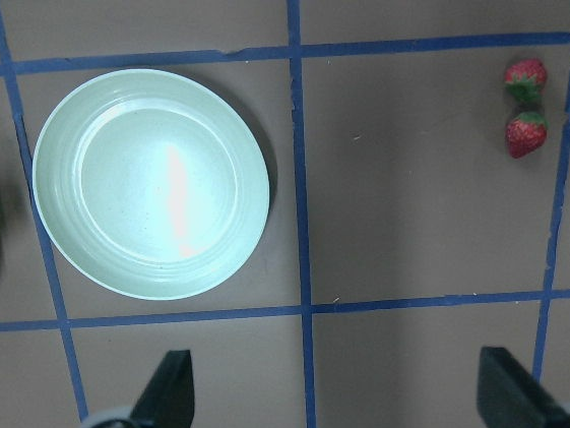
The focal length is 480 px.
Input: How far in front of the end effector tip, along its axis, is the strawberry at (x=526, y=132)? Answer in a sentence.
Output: Looking down the gripper's axis, the fingertips are behind the strawberry at (x=526, y=132) by 25.9 cm.
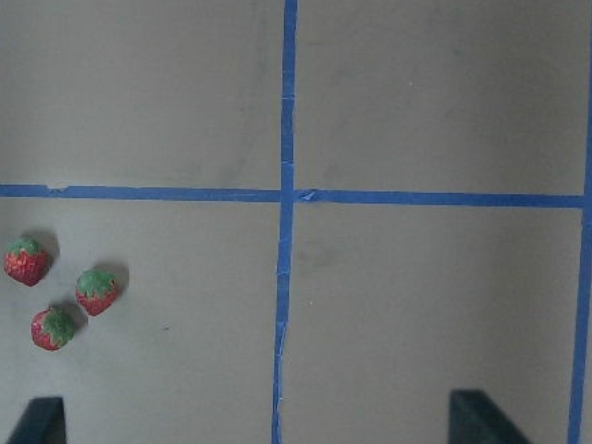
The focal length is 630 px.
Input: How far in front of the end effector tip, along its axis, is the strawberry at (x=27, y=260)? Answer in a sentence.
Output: Looking down the gripper's axis, the fingertips are behind the strawberry at (x=27, y=260) by 31.4 cm.
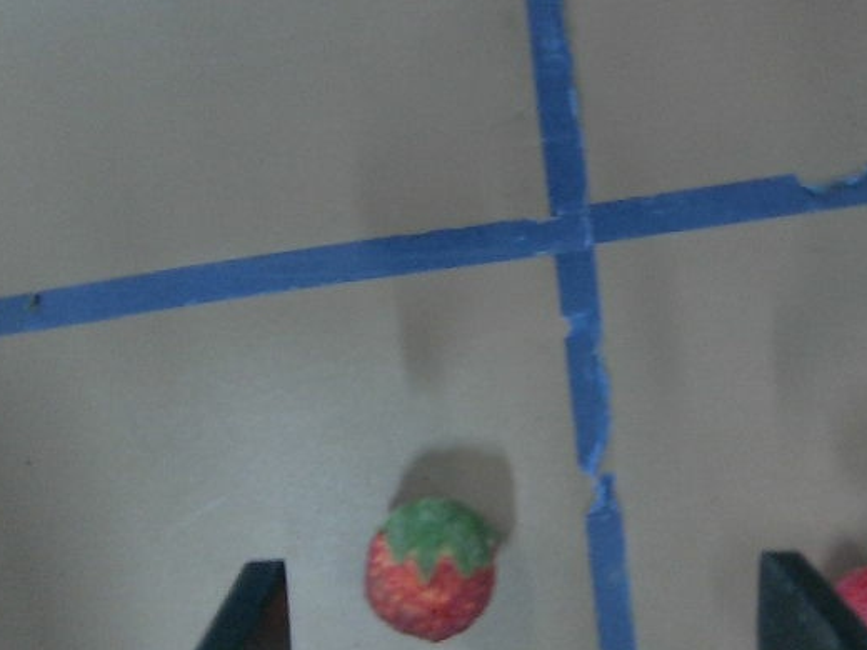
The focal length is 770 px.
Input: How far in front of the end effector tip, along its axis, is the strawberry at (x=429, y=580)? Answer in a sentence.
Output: Looking down the gripper's axis, the fingertips are behind the strawberry at (x=429, y=580) by 1.3 cm.
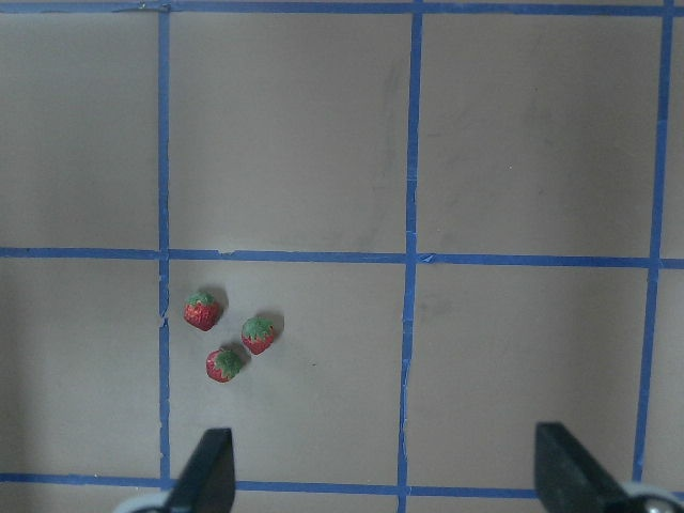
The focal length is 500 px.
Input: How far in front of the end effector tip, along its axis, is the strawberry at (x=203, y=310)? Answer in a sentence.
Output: Looking down the gripper's axis, the fingertips are behind the strawberry at (x=203, y=310) by 30.6 cm.
